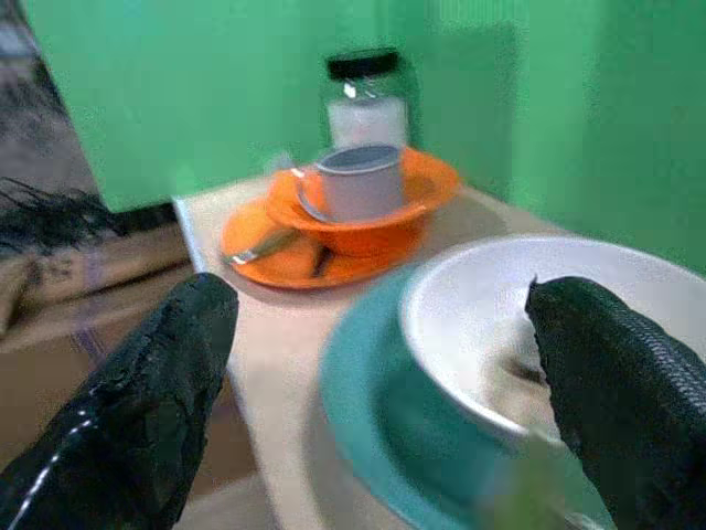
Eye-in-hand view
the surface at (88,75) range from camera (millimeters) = 530
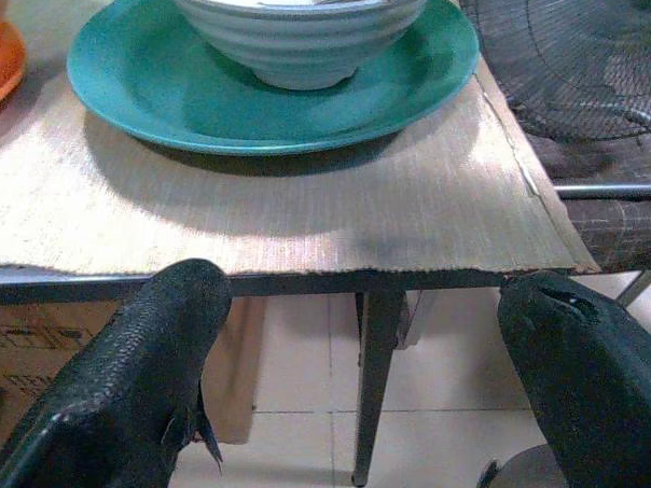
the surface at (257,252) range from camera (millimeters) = 177
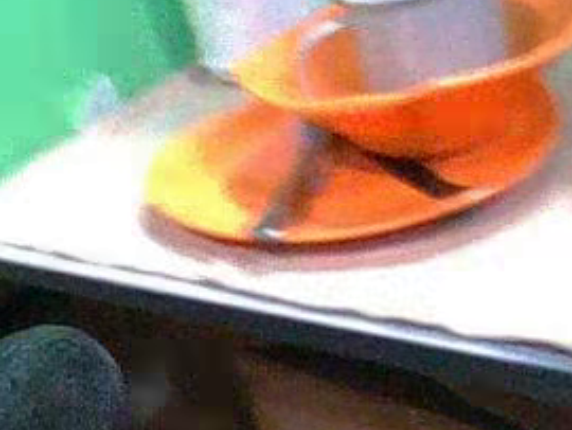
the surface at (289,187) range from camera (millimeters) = 430
